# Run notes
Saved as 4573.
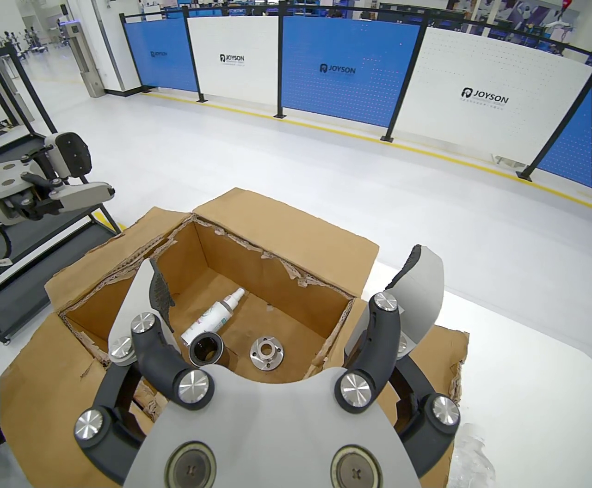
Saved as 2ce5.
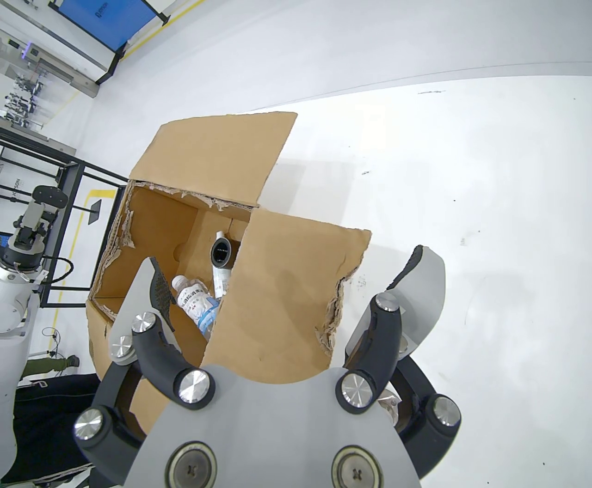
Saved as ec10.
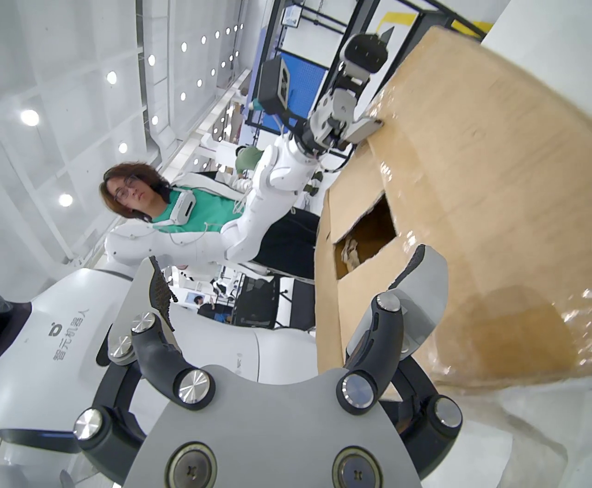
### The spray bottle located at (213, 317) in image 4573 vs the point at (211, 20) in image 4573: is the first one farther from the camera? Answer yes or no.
no

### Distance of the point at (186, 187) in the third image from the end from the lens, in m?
1.85 m

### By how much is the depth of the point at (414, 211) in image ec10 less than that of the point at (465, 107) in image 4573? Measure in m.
1.82 m

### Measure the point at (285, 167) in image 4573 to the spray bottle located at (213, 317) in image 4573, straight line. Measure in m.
1.86 m

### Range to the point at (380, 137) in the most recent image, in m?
0.25 m

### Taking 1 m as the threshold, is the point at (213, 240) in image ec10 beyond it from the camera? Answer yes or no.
no

